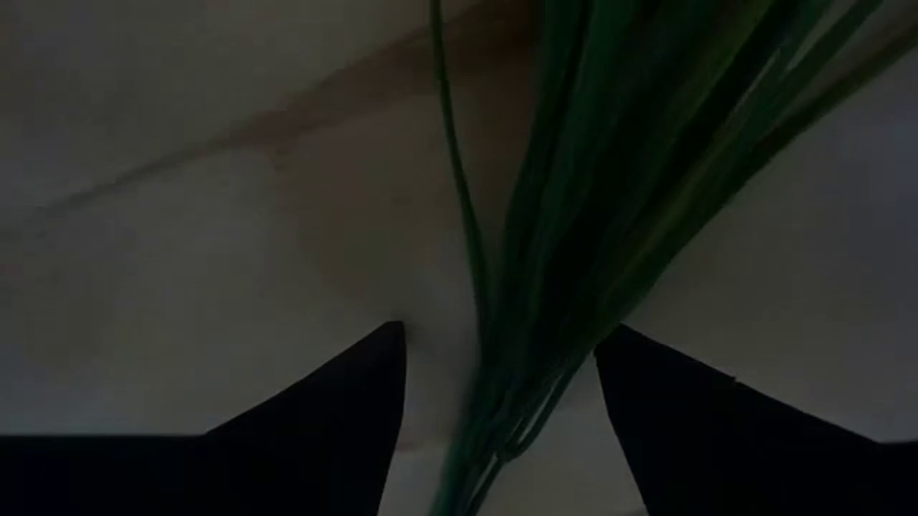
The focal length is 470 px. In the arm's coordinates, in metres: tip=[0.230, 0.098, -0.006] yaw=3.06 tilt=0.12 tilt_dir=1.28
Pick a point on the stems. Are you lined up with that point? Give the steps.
Stems: pixel (495, 337)
Spot straight below the gripper: (507, 339)
Offset right in the picture ≈ -0.003 m
Offset up in the picture ≈ 0.005 m
Picture right, in the arm's axes = (cos(yaw), sin(yaw)) = (cos(3.06), sin(3.06)) = (-0.997, 0.082)
Picture up, in the arm's axes = (-sin(yaw), cos(yaw)) = (-0.082, -0.997)
Move = offset right * picture right + offset up * picture up = -0.003 * (-0.997, 0.082) + 0.005 * (-0.082, -0.997) = (0.003, -0.005) m
Goal = tip + move = (0.230, 0.098) + (0.003, -0.005) = (0.233, 0.093) m
Length of the move = sqrt(0.003^2 + (-0.005)^2) = 0.006 m
Lined up (within 0.02 m)? 0.006 < 0.02, so yes
